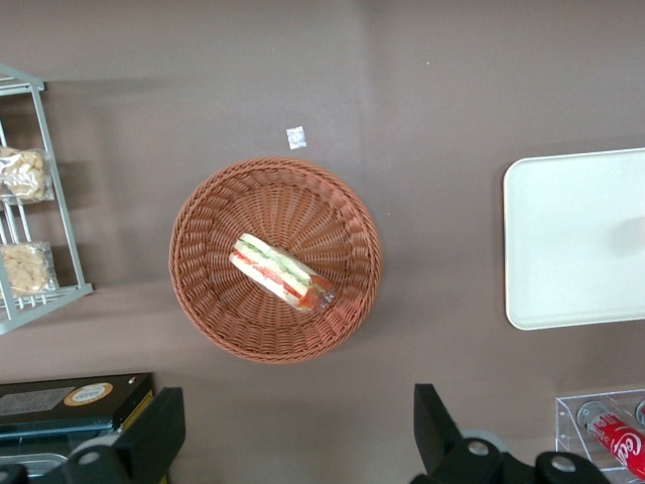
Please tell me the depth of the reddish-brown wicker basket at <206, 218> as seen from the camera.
That's 22.1 inches.

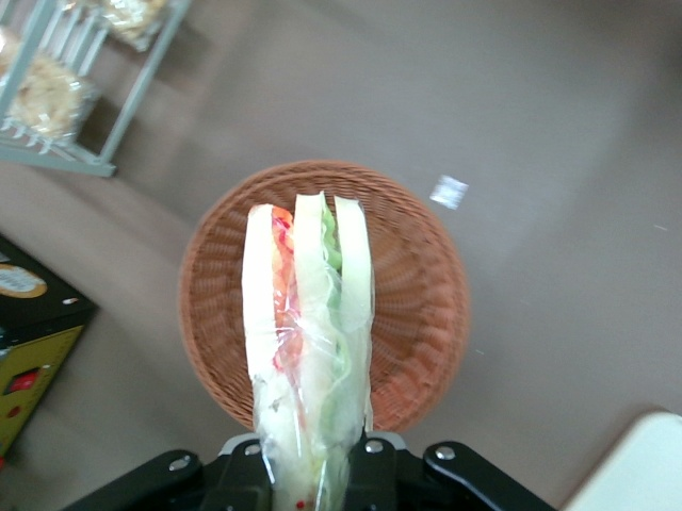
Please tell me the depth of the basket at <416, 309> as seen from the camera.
That's 17.4 inches.

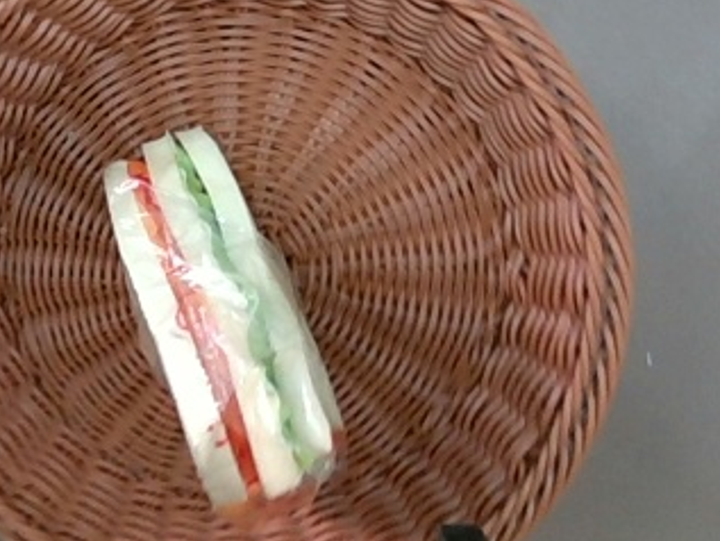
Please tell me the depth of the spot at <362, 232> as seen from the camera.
That's 14.6 inches.

